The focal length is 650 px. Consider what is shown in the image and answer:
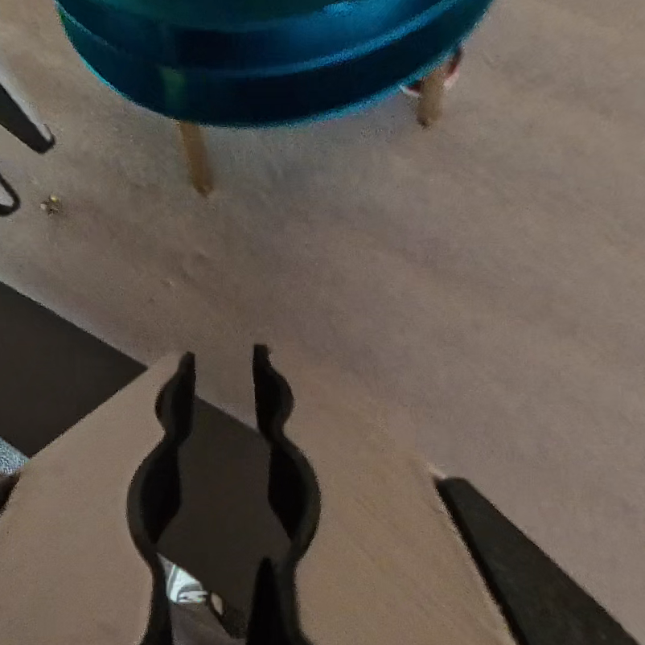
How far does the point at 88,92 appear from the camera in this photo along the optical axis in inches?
8.91

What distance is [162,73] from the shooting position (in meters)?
0.154

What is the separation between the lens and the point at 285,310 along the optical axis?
18.9 centimetres

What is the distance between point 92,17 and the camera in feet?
0.479

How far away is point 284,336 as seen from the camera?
0.186m

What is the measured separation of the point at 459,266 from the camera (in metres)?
0.193

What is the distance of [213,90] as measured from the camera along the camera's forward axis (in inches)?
6.09

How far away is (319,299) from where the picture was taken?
19.0 centimetres
